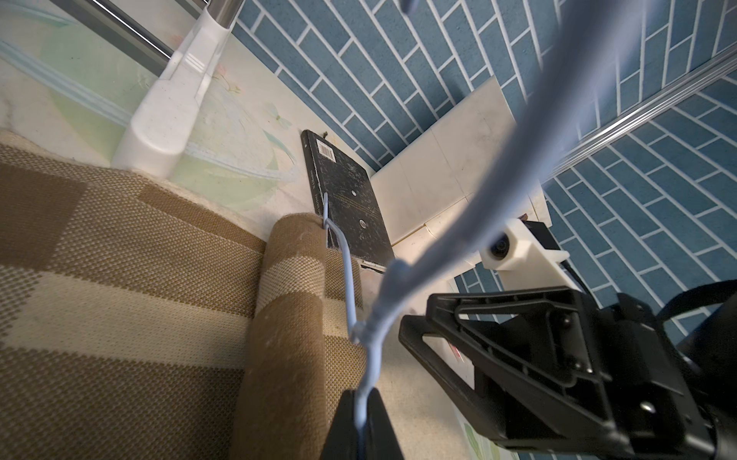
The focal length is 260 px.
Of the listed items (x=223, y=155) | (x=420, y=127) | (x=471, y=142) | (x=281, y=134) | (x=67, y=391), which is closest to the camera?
(x=67, y=391)

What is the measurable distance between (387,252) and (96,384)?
0.34 meters

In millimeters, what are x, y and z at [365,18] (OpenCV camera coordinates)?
(8, -365, 441)

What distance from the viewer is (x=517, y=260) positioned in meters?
0.17

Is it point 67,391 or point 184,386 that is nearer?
point 67,391

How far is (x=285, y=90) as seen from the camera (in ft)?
1.46

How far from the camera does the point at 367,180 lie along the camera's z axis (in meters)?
0.49

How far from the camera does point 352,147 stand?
0.62 metres

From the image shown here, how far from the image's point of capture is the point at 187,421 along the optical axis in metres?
0.13

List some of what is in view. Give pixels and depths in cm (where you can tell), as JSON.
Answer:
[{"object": "black book", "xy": [346, 191], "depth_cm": 39.9}, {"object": "white barcode label", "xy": [326, 150], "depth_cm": 42.0}, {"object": "blue hanger", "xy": [496, 179]}]

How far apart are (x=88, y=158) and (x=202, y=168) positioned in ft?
0.25

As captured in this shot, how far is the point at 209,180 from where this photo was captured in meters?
0.24

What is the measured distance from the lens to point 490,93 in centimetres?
43.2

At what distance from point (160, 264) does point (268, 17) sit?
45.9cm

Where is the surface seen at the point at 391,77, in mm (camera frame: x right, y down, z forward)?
(63, -316, 515)

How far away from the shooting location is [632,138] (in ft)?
2.06

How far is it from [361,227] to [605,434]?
0.31m

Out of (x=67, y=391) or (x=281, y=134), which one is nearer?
(x=67, y=391)
